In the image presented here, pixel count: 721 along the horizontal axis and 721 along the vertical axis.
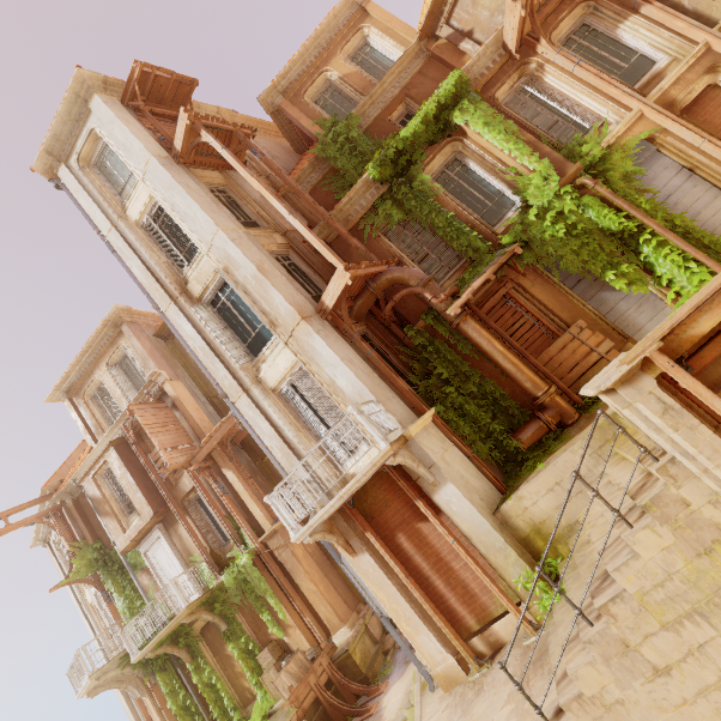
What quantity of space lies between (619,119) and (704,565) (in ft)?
36.5

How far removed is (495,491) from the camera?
8.73 metres

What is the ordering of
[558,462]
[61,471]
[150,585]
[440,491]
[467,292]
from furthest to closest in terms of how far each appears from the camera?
1. [61,471]
2. [150,585]
3. [467,292]
4. [440,491]
5. [558,462]

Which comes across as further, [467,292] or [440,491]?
[467,292]

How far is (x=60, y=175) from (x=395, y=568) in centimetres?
1726

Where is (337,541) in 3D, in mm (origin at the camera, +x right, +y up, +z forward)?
(-560, -4287, 9104)

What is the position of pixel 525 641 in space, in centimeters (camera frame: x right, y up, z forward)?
(324, -554, 769)

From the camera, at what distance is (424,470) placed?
8.36 meters

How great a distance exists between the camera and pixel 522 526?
7983mm

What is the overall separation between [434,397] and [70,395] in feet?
60.5

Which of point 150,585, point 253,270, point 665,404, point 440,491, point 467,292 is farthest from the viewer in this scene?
point 150,585

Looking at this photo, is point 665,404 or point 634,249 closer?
point 665,404

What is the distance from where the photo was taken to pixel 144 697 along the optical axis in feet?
56.7

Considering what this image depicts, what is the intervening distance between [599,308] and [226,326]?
10475 mm

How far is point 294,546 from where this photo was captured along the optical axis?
14.3 metres

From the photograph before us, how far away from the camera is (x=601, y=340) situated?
32.8 feet

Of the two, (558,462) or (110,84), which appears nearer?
(558,462)

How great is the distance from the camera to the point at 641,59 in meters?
10.9

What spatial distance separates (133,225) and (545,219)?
1283 centimetres

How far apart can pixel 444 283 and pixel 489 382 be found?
3342 mm

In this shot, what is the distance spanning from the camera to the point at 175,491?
16.5 metres

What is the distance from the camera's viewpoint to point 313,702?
1129 cm

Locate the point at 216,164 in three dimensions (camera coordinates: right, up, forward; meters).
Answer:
(-5.18, 7.03, 13.56)
